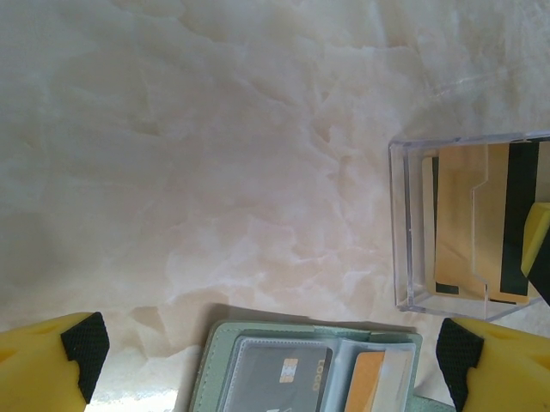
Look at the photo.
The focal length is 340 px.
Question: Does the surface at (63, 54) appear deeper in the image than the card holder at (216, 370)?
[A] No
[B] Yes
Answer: A

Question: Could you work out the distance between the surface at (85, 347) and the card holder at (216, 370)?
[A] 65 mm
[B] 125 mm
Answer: A

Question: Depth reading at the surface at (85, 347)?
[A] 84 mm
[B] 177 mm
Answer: A

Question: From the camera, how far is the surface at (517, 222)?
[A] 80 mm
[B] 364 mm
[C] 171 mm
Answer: C

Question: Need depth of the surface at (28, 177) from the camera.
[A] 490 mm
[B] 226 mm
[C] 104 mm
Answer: C

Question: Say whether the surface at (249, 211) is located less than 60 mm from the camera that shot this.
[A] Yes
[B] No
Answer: B

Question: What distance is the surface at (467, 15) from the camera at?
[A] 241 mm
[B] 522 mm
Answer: A

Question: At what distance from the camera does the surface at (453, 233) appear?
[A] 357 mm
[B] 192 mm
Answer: B

